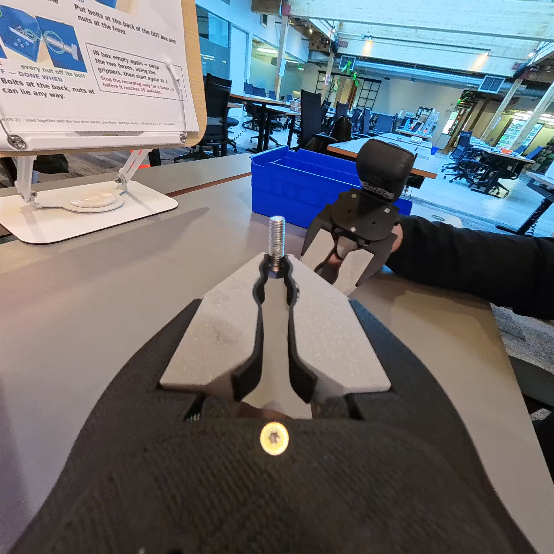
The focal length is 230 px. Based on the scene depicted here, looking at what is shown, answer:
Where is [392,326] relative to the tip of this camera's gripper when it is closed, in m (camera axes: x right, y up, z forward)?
(0.139, -0.074, 0.128)

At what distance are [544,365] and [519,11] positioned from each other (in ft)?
22.05

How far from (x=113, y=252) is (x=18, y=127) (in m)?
0.14

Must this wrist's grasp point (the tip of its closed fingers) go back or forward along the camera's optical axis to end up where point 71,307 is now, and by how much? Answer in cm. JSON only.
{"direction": "forward", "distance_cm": 7.4}

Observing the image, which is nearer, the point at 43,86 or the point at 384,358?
the point at 384,358

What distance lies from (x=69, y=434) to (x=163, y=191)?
44.5 centimetres

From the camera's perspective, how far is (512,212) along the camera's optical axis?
3.96 meters

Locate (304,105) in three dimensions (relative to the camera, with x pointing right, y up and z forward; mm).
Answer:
(259, 1590, 2158)

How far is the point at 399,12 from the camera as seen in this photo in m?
4.90

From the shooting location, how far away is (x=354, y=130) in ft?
14.84

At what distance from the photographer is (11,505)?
0.12 m

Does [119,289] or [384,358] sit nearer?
[384,358]

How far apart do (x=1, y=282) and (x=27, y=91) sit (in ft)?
0.61

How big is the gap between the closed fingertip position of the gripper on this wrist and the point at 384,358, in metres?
0.10

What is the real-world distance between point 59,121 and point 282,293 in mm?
300

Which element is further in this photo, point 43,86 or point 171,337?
point 43,86

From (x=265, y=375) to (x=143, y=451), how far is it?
0.548 feet

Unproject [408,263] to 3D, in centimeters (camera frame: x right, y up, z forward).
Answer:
(20.1, 2.1, 35.6)

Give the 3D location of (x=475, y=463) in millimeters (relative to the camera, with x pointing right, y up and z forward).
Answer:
(42, -40, 49)

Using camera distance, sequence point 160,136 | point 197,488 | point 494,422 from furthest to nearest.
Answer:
point 160,136
point 494,422
point 197,488

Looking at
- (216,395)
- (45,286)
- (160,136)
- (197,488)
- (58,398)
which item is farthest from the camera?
(160,136)

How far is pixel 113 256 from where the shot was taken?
0.30 m

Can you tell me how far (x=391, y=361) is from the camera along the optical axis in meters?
0.07

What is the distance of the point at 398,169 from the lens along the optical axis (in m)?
0.18

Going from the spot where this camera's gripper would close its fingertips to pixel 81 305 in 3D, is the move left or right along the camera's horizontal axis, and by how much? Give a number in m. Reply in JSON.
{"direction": "left", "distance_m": 0.194}

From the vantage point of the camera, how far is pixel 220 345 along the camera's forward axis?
75 millimetres

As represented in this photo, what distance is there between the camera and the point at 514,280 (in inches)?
12.56
